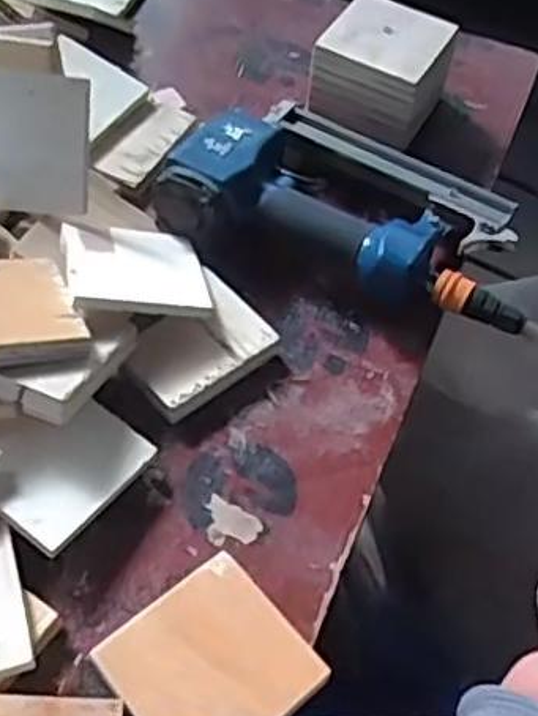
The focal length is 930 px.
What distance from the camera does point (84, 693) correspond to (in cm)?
49.6

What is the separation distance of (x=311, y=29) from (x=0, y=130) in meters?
0.340

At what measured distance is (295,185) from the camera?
662 millimetres

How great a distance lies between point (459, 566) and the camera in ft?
2.752

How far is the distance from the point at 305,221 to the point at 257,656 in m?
0.295

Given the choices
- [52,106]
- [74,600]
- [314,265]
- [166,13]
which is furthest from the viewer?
[166,13]

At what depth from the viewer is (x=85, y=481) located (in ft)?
1.779

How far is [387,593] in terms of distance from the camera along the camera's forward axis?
0.854m

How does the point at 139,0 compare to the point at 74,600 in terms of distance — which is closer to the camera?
the point at 74,600

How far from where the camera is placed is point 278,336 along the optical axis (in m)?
0.610

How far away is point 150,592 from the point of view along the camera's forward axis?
53.2cm

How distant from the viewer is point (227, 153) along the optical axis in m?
0.636

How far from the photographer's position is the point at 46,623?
49.9cm

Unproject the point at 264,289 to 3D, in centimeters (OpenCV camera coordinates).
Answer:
(-0.3, -4.8, 64.4)

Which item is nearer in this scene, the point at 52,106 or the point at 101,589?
the point at 101,589

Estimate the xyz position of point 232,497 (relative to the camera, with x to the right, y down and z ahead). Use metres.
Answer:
(-0.022, 0.084, 0.565)

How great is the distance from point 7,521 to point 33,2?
0.438 m

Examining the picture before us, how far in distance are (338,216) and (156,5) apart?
12.45 inches

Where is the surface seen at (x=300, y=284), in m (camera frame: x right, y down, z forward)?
(0.023, -0.053, 0.655)

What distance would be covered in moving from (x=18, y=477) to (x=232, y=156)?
0.259m

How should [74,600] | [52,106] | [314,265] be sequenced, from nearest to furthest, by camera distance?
[74,600]
[52,106]
[314,265]

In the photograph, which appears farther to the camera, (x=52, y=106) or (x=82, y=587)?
(x=52, y=106)

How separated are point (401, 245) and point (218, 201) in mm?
131
